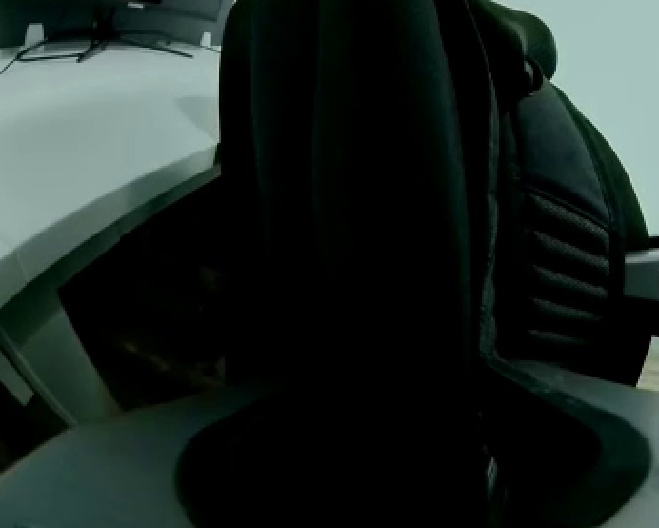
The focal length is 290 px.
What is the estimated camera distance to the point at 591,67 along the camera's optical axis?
0.80m

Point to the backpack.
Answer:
[357,178]

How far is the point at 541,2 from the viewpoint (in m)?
0.72

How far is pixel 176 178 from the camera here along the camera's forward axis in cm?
24.3

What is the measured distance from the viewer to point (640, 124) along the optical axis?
84.5 centimetres

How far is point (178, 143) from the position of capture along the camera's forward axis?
0.26 meters

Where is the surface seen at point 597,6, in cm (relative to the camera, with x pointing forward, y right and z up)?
(62.7, 116.1, 121.1)

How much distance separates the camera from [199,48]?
0.87 metres

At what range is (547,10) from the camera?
0.74 metres

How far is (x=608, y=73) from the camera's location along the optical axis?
78.2cm
